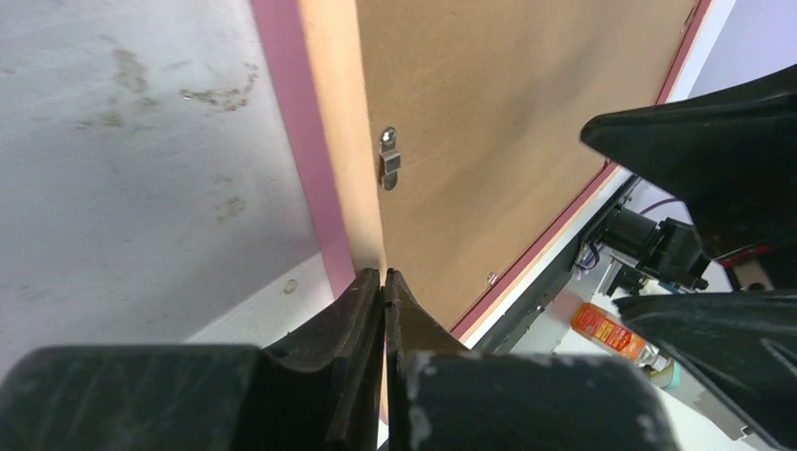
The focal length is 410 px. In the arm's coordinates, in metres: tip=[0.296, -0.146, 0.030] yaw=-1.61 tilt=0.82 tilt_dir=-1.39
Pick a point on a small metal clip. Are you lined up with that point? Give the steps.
Small metal clip: at (391, 159)
Spot straight below the gripper: (340, 246)
Error right in the image ≈ 0.024 m
Error up in the image ≈ 0.031 m
Image right, in the arm's axes = (cos(yaw), sin(yaw)) = (cos(-1.61), sin(-1.61)) = (-0.039, -0.999)
Image up, in the arm's axes = (-sin(yaw), cos(yaw)) = (0.999, -0.039)
Move = error right × image right + error up × image up = 0.024 × (-0.039, -0.999) + 0.031 × (0.999, -0.039) = (0.030, -0.025) m
Target = tip + move = (0.296, -0.146) + (0.030, -0.025) = (0.326, -0.171) m
Length of the move = √(0.030² + (-0.025)²) = 0.039 m
Lined up (within 0.02 m)? 0.039 ≥ 0.02, so no
